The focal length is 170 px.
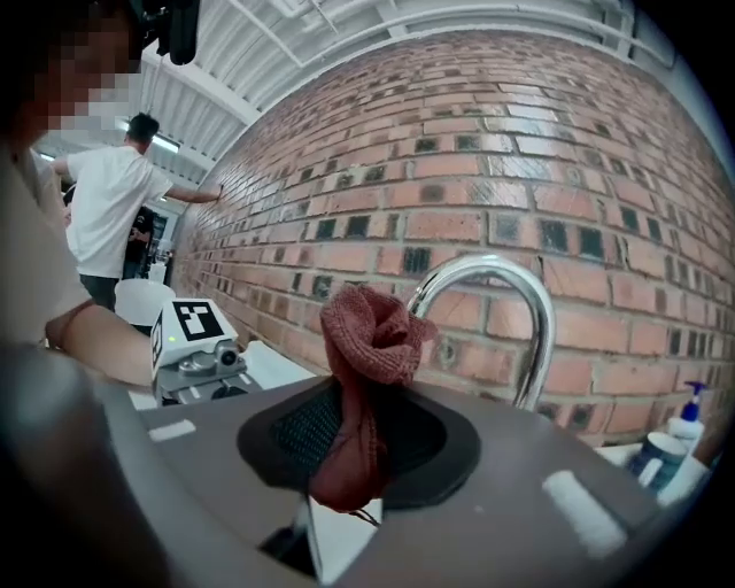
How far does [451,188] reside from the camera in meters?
0.240

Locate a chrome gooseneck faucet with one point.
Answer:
(546, 322)

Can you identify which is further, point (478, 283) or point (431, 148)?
point (431, 148)

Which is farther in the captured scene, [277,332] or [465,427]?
[277,332]

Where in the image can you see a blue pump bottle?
(686, 420)

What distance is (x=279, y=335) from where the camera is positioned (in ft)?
1.217

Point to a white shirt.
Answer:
[109, 213]

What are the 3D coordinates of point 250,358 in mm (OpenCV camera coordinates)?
(-269, 160, 348)

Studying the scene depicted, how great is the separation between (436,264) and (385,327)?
0.606 feet

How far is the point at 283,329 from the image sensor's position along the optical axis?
14.50 inches

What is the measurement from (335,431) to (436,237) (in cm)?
25.9

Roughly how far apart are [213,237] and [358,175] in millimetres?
975

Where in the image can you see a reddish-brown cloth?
[364, 379]

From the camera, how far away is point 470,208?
22.5 centimetres

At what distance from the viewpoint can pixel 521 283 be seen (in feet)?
0.400

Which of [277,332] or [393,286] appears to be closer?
[393,286]

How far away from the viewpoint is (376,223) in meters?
0.295

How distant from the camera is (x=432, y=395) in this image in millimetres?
72

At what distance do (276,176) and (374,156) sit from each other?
0.408m

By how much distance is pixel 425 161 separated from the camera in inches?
10.53

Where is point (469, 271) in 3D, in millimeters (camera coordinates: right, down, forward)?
(91, -17, 141)
